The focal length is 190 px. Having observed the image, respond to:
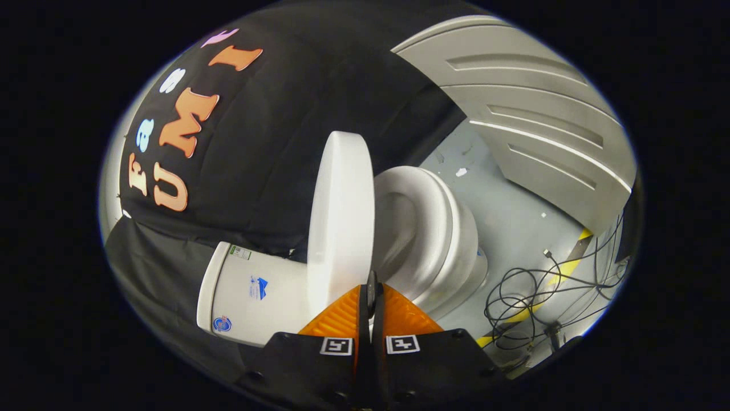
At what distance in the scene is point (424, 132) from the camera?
94.8cm

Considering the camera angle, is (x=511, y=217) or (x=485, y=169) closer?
(x=511, y=217)

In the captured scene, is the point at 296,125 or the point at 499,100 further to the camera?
the point at 296,125

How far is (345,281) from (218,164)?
39.29 inches

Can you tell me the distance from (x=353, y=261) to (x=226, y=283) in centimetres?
43.4

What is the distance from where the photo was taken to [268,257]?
1.543ft

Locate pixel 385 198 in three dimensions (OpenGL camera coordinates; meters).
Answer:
(0.035, 0.038, -0.414)

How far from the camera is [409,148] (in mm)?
1006

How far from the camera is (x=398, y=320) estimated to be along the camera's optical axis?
9.0 centimetres

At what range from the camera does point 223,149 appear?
65.5cm

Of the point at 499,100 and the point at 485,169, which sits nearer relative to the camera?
the point at 499,100

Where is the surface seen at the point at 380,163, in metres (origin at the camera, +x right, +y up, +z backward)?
(0.056, 0.322, -1.023)

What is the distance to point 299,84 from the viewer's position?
591mm

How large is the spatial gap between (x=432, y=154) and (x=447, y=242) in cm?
85.4

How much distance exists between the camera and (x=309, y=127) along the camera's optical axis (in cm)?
75.7

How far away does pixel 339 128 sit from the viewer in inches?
31.84

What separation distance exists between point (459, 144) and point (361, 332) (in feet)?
3.222
